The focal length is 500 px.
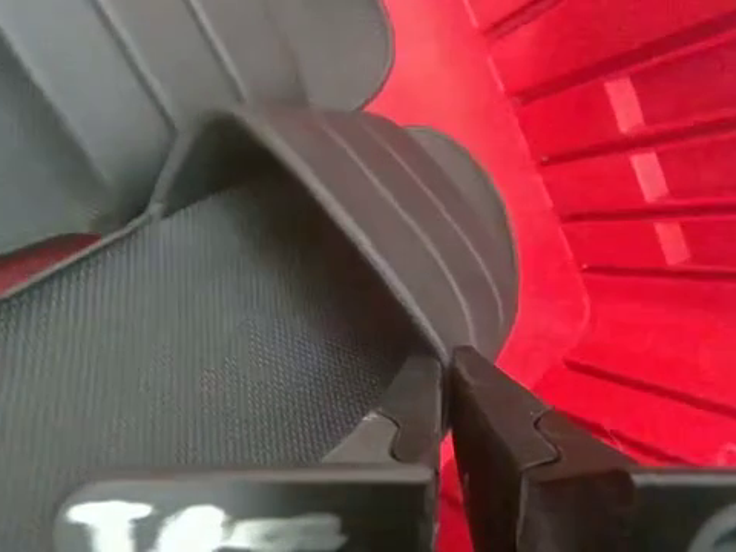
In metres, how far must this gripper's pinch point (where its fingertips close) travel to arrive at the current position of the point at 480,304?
0.03

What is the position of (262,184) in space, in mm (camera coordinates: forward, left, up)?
(156, 32, 28)

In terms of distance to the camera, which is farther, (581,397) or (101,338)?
(581,397)

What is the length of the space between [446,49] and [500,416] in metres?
0.20

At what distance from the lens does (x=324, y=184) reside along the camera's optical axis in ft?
0.37

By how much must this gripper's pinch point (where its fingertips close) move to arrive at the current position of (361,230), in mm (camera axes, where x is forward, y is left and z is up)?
(4, 18, 29)

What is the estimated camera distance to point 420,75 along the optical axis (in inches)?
8.65

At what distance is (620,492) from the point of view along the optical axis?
38mm

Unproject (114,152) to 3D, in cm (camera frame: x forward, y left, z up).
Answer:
(16.3, 8.0, 3.9)

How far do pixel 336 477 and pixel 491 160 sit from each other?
8.70 inches

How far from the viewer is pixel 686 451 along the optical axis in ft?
0.60

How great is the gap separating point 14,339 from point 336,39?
0.487ft

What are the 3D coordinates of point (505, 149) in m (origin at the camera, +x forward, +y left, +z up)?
(0.238, -0.067, 0.061)

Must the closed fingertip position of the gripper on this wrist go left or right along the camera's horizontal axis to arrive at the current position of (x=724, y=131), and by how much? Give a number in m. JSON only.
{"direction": "right", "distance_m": 0.107}

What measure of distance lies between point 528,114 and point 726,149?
0.09 metres

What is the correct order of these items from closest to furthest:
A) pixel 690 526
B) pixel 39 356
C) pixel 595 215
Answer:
pixel 690 526 → pixel 39 356 → pixel 595 215

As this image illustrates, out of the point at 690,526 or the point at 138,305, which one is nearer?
the point at 690,526

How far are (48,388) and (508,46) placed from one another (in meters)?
0.21

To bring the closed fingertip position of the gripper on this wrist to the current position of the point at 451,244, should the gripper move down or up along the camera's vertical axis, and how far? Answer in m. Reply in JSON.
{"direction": "up", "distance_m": 0.028}

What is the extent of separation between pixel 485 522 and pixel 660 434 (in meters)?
0.16

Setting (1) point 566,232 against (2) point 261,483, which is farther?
(1) point 566,232

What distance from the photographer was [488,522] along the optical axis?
74mm

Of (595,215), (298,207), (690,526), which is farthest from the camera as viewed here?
(595,215)

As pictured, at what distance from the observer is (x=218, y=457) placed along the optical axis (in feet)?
0.43

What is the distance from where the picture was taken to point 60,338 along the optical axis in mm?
132

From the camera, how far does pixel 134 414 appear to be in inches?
5.19

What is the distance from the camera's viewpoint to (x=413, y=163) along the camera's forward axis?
144 mm
